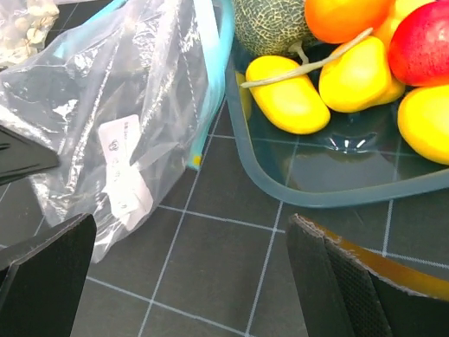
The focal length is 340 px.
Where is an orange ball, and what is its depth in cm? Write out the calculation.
Position in the image: (344, 5)
Opposite edges: (304, 9), (390, 9)
Size in the image = 390 - 304 = 86 px
Real size ≈ 7.7 cm
Distance = focal length * real size / size in the image = 340 * 7.7 / 86 = 30.4 cm
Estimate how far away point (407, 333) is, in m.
0.066
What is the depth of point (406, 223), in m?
0.318
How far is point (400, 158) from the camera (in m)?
0.345
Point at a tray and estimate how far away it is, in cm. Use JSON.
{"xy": [358, 161], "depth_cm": 35.9}
